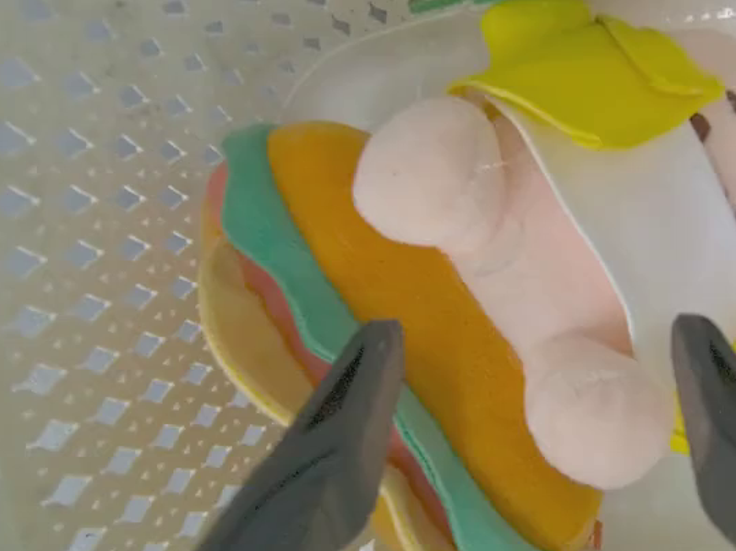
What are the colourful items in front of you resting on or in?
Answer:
They seem to be lying in a pale plastic basket or tray.
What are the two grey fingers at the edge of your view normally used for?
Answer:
Gripping objects
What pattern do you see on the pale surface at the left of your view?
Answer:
It has rows of small diamond shapes.
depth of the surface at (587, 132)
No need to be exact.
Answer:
14 centimetres
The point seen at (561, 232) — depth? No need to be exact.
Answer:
15 centimetres
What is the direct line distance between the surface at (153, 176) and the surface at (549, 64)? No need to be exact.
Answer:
10 centimetres
